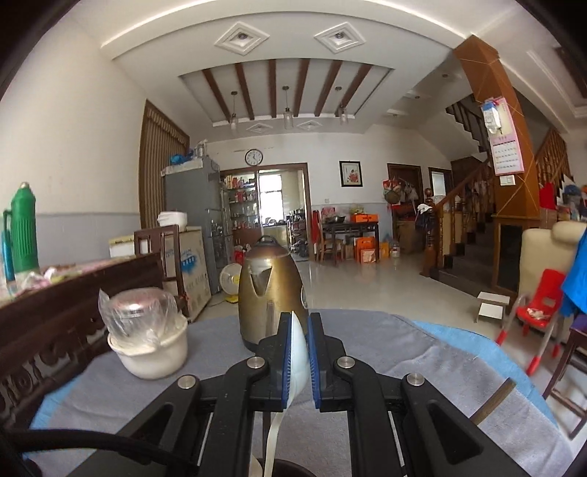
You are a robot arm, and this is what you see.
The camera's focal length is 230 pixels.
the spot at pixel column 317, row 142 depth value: 422 centimeters
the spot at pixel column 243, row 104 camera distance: 286 centimeters
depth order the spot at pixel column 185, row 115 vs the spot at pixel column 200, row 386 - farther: the spot at pixel column 185, row 115
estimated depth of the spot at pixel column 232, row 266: 246 centimeters
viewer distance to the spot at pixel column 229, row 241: 361 centimeters
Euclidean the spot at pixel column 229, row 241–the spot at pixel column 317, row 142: 268 centimeters
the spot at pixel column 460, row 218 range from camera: 254 centimeters
